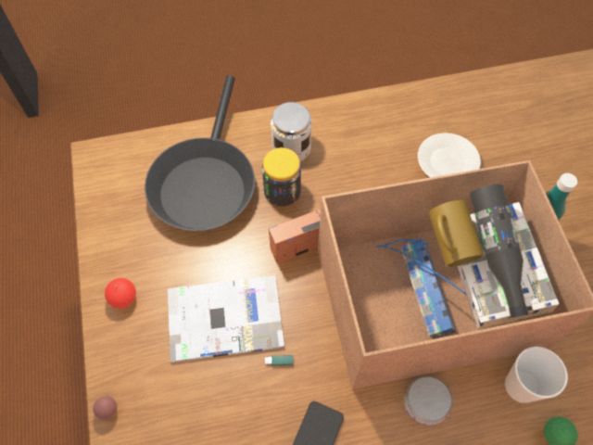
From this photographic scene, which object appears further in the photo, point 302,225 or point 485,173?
point 302,225

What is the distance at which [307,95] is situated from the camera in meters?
2.694

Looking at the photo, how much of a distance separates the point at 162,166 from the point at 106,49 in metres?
1.726

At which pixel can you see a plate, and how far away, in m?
(447,155), 1.396 m

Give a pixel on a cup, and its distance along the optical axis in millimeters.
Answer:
(536,375), 1140 millimeters

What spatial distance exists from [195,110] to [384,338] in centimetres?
174.5

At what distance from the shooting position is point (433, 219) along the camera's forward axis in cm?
108.7

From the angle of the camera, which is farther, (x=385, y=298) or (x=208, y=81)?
(x=208, y=81)

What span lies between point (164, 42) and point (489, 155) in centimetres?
193.1

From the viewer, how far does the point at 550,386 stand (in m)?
1.092

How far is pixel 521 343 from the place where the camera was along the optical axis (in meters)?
1.094

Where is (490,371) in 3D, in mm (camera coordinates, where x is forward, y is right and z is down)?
(1159, 374, 286)

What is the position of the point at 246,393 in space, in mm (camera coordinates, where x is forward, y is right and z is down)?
(1137, -94, 323)

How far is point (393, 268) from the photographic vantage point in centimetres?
125.9

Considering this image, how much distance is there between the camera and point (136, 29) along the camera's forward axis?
2.888 metres

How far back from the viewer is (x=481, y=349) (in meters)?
1.068

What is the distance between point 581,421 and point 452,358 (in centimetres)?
27.7

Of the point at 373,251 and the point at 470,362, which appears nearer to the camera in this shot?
the point at 470,362

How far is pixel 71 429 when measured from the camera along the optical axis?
2003 millimetres
